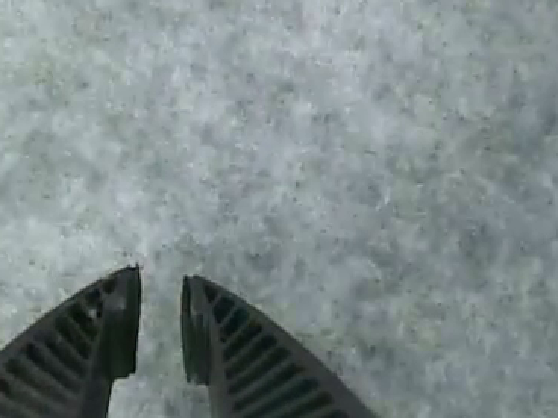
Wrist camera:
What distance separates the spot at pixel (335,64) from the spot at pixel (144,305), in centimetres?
roughly 6.3 centimetres

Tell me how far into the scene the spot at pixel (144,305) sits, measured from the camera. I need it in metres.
roughly 0.133 metres

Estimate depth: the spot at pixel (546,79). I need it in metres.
roughly 0.150 metres

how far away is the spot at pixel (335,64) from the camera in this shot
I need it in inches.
roughly 5.6 inches

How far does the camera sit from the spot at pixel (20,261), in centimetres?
roughly 13.0 centimetres

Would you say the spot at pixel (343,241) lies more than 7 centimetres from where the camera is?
yes

